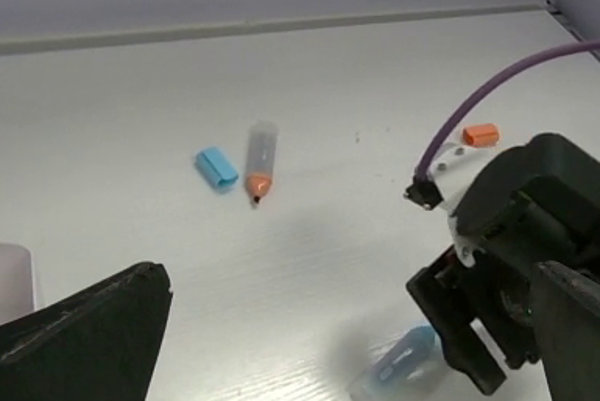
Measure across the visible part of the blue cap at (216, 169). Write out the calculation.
True size: about 4.3 cm
Endpoints: (202, 151), (230, 186)
Size in pixels = sqrt((230 - 202)^2 + (186 - 151)^2) = 45 px
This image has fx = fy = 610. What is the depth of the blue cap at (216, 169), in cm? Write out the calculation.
Distance from the camera = focal length * true size / size in pixels = 610 * 4.3 / 45 = 58.3 cm
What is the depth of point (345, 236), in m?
0.56
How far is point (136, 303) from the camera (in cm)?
13.1
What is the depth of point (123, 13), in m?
0.67
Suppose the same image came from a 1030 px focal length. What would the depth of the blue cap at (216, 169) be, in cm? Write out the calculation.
Distance from the camera = focal length * true size / size in pixels = 1030 * 4.3 / 45 = 98.4 cm
